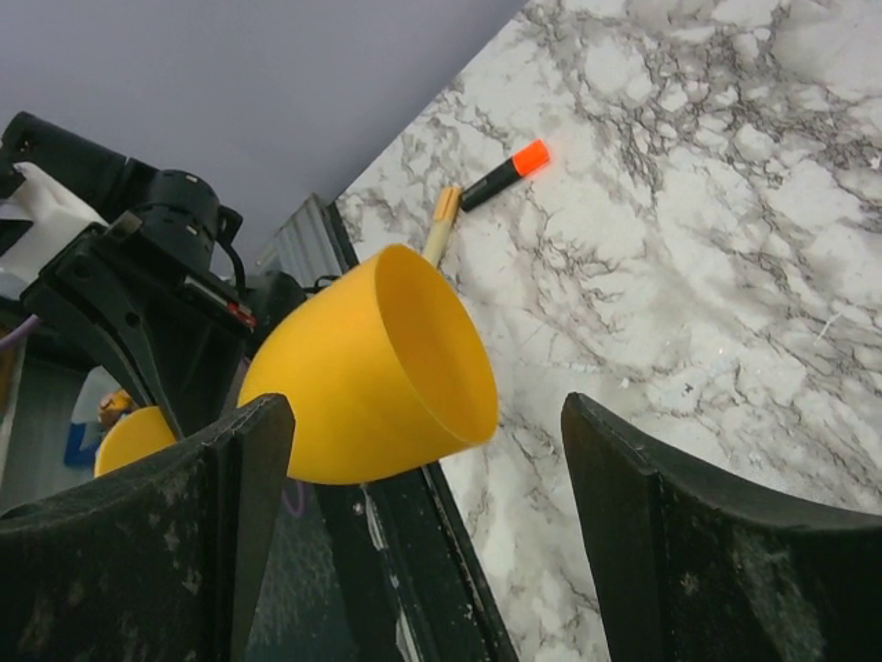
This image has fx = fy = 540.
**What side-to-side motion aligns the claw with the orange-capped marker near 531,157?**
Roughly 9.4 centimetres to the right for the orange-capped marker near 531,157.

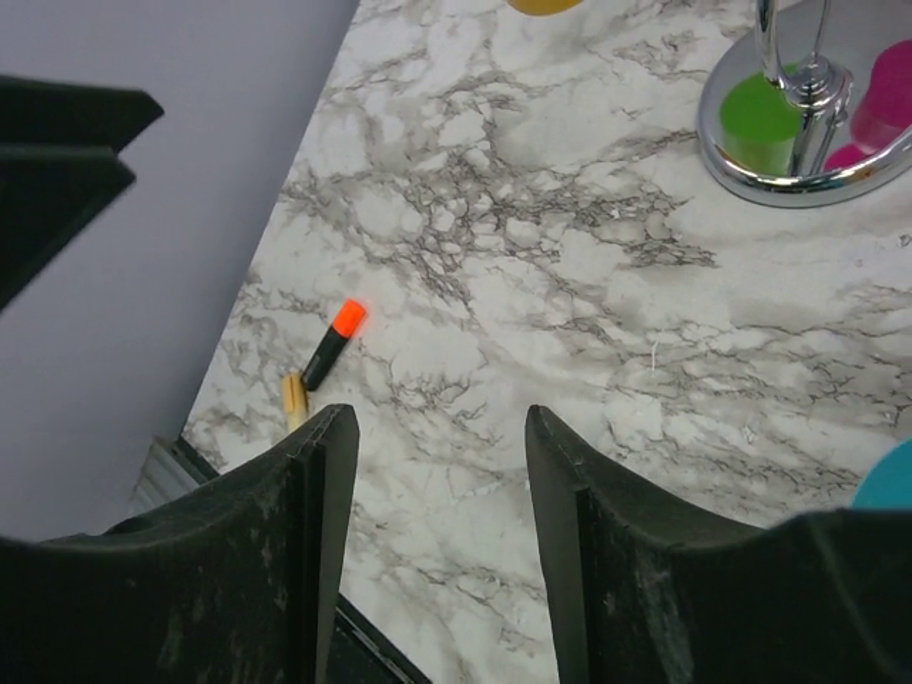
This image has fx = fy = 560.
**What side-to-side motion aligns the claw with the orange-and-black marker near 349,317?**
Roughly 10.5 centimetres to the left for the orange-and-black marker near 349,317.

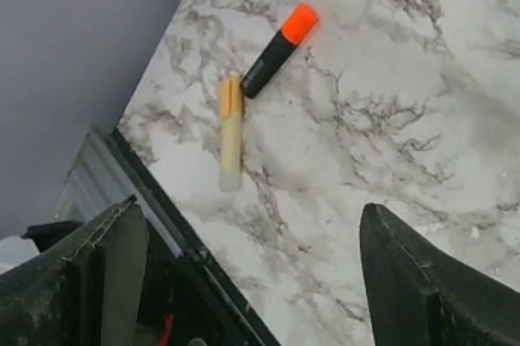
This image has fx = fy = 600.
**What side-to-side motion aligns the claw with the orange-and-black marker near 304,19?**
Roughly 3.7 centimetres to the right for the orange-and-black marker near 304,19.

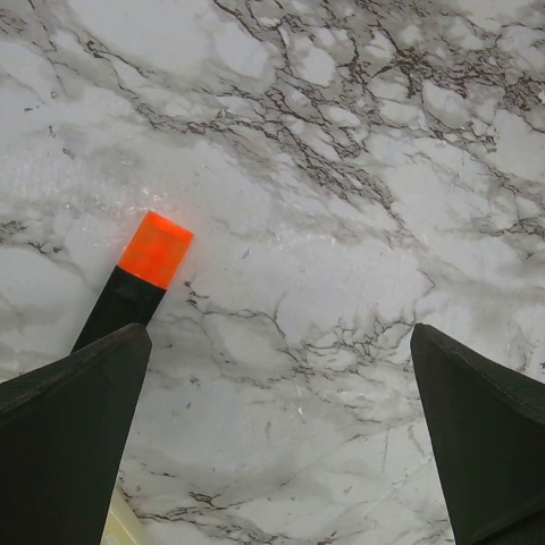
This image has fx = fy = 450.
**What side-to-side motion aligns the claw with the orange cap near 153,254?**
Roughly 6.6 centimetres to the left for the orange cap near 153,254.

